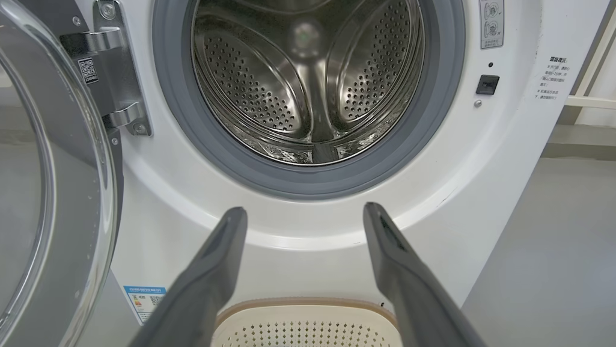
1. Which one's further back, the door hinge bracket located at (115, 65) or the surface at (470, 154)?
the surface at (470, 154)
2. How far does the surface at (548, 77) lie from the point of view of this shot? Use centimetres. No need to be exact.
about 30 cm
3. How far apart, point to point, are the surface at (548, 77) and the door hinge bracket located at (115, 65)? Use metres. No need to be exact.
about 0.44 m
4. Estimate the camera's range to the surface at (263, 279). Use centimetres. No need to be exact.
about 45 cm
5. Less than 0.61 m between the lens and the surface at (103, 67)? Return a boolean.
true
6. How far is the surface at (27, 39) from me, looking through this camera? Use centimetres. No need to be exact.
about 14 cm
